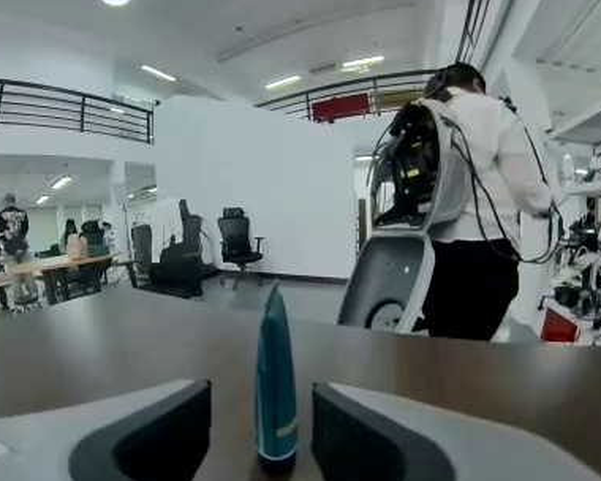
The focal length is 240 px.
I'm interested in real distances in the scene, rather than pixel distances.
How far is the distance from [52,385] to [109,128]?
19.082 feet

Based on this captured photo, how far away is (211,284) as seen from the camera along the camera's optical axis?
11.142 ft

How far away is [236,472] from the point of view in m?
0.095

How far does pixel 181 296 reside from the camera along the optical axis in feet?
4.858

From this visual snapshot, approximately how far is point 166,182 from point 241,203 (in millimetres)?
1829

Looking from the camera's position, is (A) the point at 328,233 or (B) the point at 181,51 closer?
(A) the point at 328,233

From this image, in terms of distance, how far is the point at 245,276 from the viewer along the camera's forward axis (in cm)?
377.8

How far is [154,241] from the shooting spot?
1.765 metres

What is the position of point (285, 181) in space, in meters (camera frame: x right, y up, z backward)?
(-0.207, 0.869, -3.475)

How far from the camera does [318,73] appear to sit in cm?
691.3

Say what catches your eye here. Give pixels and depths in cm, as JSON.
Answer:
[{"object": "pointed cap", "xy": [275, 378], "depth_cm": 9.1}]

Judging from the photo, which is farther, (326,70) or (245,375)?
(326,70)

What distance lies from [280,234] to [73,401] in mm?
3437

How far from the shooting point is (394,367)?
0.673 feet

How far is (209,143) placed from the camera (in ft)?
12.522

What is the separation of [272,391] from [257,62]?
27.964ft

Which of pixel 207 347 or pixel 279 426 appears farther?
pixel 207 347

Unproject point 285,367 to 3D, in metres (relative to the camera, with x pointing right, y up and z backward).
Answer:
(-0.005, -0.055, -0.094)
